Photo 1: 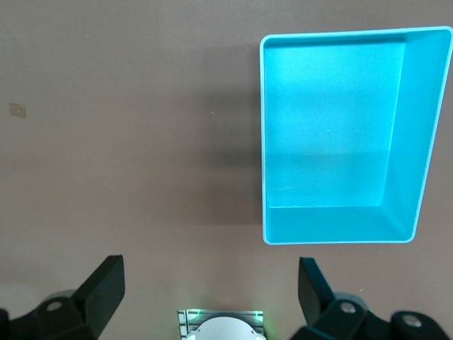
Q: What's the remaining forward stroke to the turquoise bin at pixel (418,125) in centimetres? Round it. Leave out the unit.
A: 28
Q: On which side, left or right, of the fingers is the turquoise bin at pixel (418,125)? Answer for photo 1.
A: right
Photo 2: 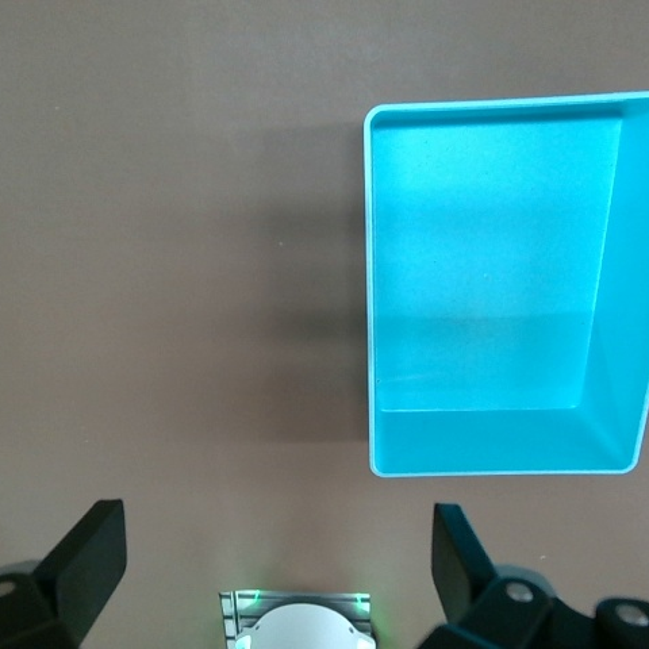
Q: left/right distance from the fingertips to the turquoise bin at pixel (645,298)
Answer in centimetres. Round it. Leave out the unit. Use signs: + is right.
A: 29
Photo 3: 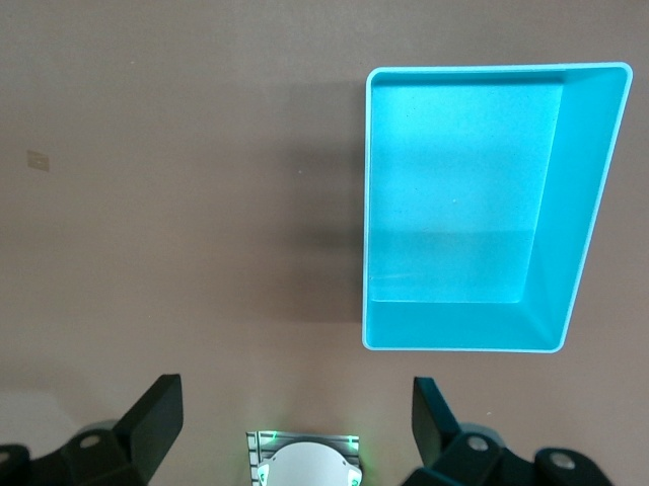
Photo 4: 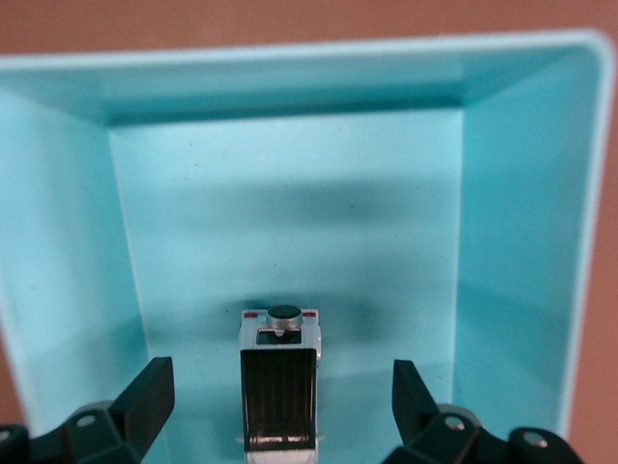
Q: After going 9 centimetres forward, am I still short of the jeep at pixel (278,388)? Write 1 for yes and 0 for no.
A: 0
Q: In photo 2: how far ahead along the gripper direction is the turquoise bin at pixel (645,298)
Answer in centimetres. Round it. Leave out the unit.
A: 28
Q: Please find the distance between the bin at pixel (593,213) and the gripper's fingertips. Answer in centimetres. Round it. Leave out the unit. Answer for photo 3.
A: 39
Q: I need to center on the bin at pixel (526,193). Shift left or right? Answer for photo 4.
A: right
